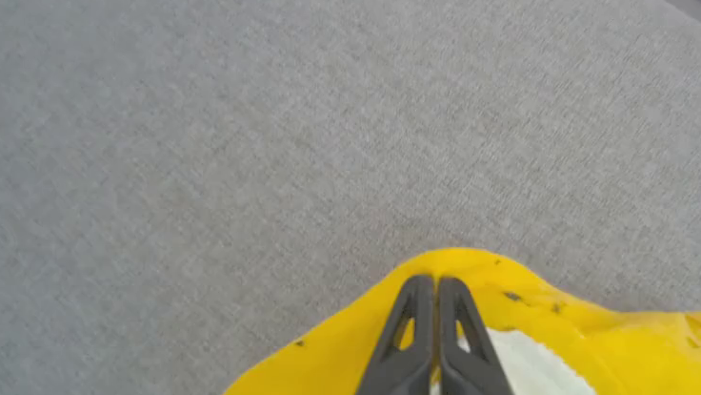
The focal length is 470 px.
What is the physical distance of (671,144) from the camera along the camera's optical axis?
0.531ft

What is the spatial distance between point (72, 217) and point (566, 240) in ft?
0.558

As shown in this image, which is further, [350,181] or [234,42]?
[234,42]

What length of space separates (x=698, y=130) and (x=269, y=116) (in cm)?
16.2

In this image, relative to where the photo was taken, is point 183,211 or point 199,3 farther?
point 199,3

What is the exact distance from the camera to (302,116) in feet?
0.590

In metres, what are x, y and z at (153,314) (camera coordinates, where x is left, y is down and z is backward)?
(0.063, 0.038, -0.157)

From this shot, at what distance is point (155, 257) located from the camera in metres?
0.164

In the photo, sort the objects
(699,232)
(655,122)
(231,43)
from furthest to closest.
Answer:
(231,43)
(655,122)
(699,232)

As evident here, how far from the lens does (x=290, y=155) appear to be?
6.82 inches

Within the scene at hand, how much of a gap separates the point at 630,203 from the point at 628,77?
0.056 metres

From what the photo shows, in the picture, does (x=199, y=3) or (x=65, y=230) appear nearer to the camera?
(x=65, y=230)

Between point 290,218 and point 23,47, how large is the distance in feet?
0.453

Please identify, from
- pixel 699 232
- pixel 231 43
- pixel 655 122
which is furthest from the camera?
pixel 231 43

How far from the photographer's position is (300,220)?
163 mm

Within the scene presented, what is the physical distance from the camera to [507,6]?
196mm

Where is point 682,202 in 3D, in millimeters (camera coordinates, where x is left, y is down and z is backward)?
(-117, 1, -152)

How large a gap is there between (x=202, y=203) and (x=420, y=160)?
0.253 ft

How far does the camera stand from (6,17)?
0.716ft

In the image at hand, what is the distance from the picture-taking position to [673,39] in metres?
0.186

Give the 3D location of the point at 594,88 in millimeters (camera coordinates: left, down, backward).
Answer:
(-94, -43, -175)

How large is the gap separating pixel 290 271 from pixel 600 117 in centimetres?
12.6

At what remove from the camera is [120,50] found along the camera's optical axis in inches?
7.97
